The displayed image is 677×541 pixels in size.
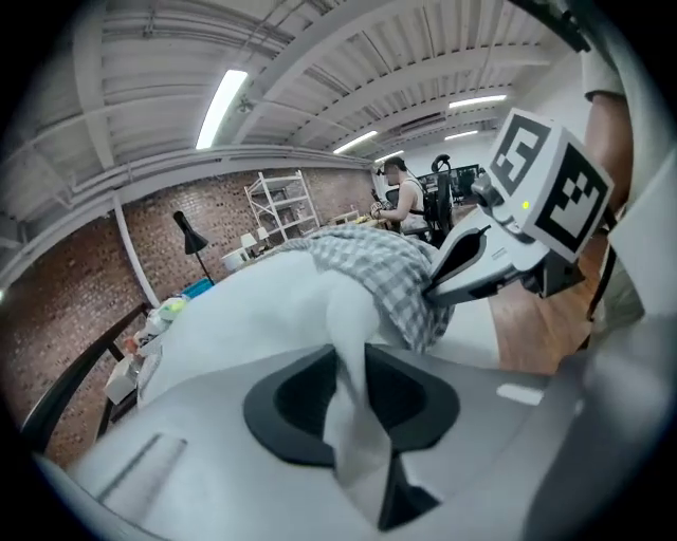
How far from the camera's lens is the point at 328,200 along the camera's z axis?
4.498 meters

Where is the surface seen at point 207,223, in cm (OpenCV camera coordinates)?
(-220.4, -71.9, 210.9)

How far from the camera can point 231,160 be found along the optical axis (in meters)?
2.306

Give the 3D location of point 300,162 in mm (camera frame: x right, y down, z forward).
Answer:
(-1091, -2743, 3651)

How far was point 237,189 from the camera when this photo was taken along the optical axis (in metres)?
2.484

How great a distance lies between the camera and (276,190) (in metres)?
3.153

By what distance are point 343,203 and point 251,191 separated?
10.250 ft

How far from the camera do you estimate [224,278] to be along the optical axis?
231.1cm

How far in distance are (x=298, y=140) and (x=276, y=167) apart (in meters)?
0.803

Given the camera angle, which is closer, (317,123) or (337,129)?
(317,123)

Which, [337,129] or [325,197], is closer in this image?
[337,129]

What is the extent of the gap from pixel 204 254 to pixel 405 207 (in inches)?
112.70

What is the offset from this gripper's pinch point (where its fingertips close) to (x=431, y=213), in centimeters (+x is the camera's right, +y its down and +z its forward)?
(79.3, -54.1, 120.0)

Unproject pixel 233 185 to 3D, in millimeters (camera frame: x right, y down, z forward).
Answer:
(-2016, -1511, 2415)

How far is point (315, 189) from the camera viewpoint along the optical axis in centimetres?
411.0

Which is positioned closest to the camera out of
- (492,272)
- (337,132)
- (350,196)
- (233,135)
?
(492,272)

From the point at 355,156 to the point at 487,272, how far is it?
626.7 cm

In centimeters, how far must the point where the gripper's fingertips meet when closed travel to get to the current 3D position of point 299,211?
321.2

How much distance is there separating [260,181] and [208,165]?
1.037 meters

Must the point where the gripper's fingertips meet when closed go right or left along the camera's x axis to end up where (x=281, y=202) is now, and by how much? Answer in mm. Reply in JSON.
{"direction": "left", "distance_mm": 1075}

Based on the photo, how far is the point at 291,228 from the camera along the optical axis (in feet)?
11.371

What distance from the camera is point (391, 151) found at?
5047 mm

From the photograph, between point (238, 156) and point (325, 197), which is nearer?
point (238, 156)

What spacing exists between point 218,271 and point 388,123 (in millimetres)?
5065

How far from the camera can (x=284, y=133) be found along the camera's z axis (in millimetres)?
2717

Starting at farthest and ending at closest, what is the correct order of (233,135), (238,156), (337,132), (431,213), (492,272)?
(337,132)
(238,156)
(233,135)
(431,213)
(492,272)
